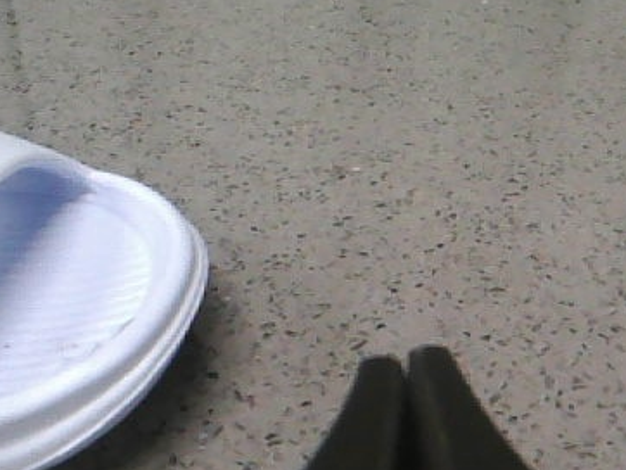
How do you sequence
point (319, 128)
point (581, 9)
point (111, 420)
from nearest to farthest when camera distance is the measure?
point (111, 420)
point (319, 128)
point (581, 9)

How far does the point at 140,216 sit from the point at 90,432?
6.1cm

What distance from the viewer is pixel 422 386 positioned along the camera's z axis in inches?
3.96

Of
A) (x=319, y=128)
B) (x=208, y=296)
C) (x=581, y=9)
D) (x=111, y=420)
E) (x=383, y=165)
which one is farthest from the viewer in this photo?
(x=581, y=9)

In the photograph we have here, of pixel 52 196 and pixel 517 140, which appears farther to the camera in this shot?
pixel 517 140

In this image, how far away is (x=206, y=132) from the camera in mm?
298

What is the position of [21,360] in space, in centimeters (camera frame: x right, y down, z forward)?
(-5.7, 2.5, 17.9)

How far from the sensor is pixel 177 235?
0.655 feet

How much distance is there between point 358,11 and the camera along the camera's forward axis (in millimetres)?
394

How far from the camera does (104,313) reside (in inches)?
7.47

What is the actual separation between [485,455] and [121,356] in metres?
0.103

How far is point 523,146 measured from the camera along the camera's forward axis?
28.9 cm

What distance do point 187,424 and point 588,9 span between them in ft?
0.998

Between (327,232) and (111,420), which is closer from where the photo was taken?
(111,420)

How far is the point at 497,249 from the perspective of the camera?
9.44 inches

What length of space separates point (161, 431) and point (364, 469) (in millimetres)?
113

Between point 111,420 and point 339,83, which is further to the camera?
point 339,83

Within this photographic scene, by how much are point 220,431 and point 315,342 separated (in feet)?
0.109

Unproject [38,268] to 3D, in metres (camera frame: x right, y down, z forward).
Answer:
(-0.063, 0.007, 0.206)

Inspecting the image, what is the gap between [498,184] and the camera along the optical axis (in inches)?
10.60

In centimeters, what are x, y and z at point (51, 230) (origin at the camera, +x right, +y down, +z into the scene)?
(-6.4, -0.1, 21.8)

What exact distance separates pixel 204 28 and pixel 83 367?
0.766 ft

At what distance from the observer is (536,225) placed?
25.0cm
